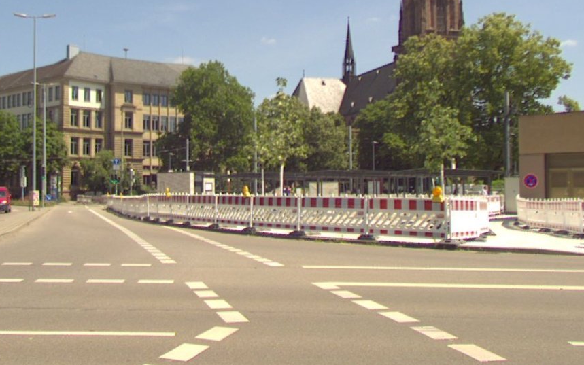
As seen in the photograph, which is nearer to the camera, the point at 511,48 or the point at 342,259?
the point at 342,259

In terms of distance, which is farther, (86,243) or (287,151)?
(287,151)

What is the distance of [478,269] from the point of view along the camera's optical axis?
37.7 feet

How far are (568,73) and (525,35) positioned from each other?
5.78m

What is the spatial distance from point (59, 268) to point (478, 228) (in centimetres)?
1129

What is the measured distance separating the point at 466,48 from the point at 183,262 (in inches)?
2784

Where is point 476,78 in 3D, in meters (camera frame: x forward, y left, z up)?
(79.44, -20.09, 11.39)

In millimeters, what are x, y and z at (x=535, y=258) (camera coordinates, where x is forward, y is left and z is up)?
(14130, -4618, -1425)

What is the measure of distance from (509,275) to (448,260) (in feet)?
7.78

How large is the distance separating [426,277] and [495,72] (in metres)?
73.2

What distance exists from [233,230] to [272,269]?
416 inches

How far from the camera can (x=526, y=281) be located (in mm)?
10314

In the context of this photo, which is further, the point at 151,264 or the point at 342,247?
the point at 342,247

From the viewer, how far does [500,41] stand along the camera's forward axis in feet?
249

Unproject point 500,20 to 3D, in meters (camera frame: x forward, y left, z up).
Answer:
(77.36, -22.12, 17.11)

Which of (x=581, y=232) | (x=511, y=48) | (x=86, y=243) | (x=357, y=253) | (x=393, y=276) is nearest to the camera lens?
(x=393, y=276)

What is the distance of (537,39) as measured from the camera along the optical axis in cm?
7761

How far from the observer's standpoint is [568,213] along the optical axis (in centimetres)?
2314

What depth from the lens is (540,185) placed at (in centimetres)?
3150

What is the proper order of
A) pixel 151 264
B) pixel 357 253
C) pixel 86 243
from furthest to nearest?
pixel 86 243 > pixel 357 253 > pixel 151 264

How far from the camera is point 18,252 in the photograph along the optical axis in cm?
1290

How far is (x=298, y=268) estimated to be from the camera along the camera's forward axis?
11094mm

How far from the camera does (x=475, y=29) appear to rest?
77.9 meters
